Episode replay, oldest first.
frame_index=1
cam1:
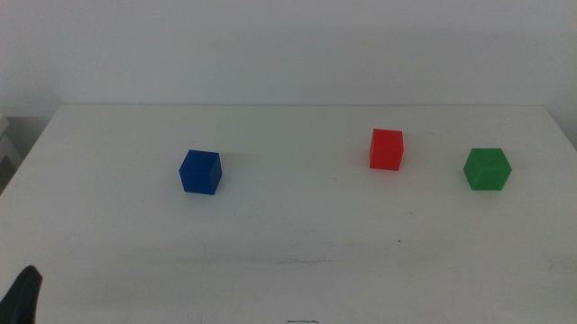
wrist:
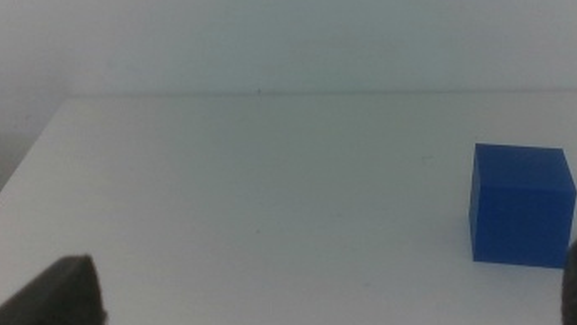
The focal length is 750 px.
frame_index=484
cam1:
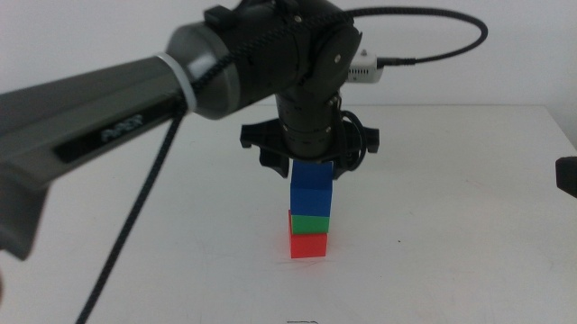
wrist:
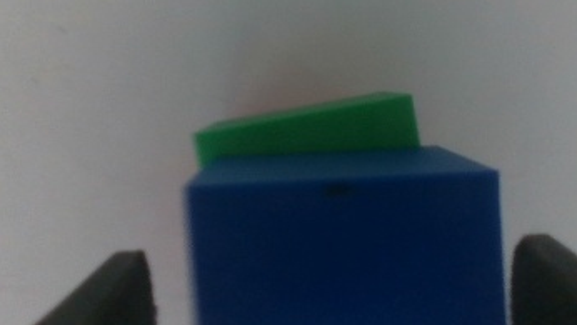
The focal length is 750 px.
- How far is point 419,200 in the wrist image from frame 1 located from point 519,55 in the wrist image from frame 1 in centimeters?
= 20.2
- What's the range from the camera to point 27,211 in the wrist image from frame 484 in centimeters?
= 25.7
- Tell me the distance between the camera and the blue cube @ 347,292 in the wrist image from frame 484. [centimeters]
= 11.5
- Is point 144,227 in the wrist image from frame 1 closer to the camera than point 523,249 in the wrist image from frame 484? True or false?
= false
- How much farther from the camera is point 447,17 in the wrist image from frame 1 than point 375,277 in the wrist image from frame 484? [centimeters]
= 49.6
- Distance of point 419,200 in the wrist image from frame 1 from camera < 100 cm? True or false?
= true
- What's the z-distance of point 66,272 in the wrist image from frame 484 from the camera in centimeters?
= 26.0
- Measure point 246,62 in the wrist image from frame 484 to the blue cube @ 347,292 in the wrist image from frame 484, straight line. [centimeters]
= 15.2
